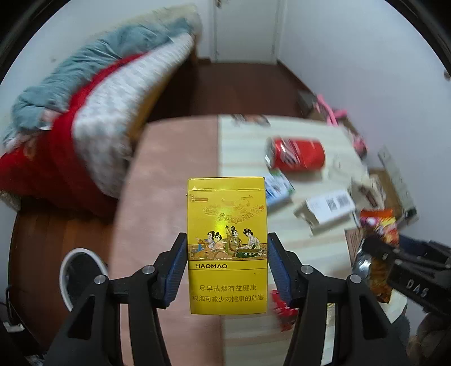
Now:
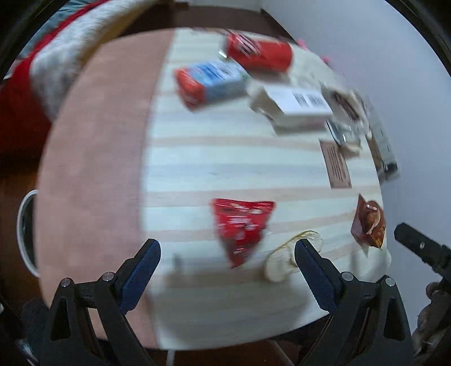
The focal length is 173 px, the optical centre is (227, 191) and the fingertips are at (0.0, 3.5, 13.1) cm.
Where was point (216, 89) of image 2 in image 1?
[270, 207]
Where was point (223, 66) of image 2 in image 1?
[274, 182]
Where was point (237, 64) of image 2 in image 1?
[283, 176]
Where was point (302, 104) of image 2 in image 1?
[333, 209]
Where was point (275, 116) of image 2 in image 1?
[313, 221]
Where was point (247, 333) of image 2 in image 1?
out of view
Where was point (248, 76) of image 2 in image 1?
[292, 189]
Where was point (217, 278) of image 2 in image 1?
[270, 337]
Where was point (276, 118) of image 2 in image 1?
[313, 223]
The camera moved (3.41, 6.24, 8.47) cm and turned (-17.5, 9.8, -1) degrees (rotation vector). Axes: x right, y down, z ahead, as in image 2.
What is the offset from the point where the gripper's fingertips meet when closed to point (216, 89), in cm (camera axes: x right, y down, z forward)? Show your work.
Match in image 1: (270, 207)
Lens distortion: too large to triangulate
Estimated depth ≈ 17.4 cm
Right of the camera ≈ -1.2 cm
Down from the camera ≈ -11.6 cm
Offset = (right, down, depth) − fingertips = (-1.2, -11.6, 17.4) − (0.0, 3.5, 13.1) = (-1.2, -15.1, 4.3) cm
Between the fingers? no
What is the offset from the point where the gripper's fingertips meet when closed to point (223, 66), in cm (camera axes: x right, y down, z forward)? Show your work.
Match in image 1: (274, 182)
Lens distortion: too large to triangulate
Estimated depth ≈ 17.8 cm
Right of the camera ≈ -0.4 cm
Down from the camera ≈ -15.9 cm
Offset = (right, down, depth) − fingertips = (-0.4, -15.9, 17.8) − (0.0, 3.5, 13.1) = (-0.4, -19.4, 4.7) cm
Between the fingers? no
